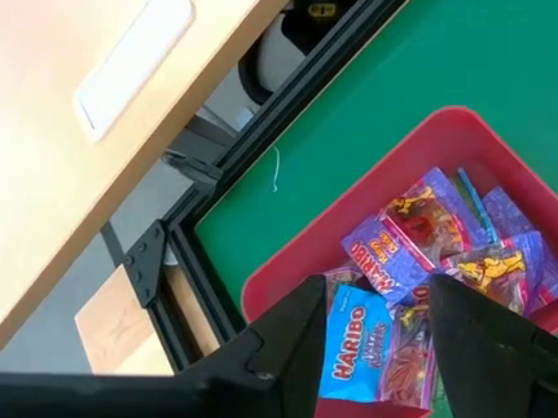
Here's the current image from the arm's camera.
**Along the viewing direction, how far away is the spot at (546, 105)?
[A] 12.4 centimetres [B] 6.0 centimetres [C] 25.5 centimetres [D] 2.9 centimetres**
C

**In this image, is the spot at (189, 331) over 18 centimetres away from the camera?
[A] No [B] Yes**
B

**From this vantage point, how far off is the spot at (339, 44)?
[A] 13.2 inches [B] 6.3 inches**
A

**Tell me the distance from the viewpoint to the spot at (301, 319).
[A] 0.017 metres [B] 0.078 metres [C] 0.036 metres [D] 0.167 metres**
B

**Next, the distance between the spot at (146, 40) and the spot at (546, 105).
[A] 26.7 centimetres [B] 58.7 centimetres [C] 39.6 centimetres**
C

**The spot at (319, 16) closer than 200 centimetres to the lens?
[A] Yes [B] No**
A

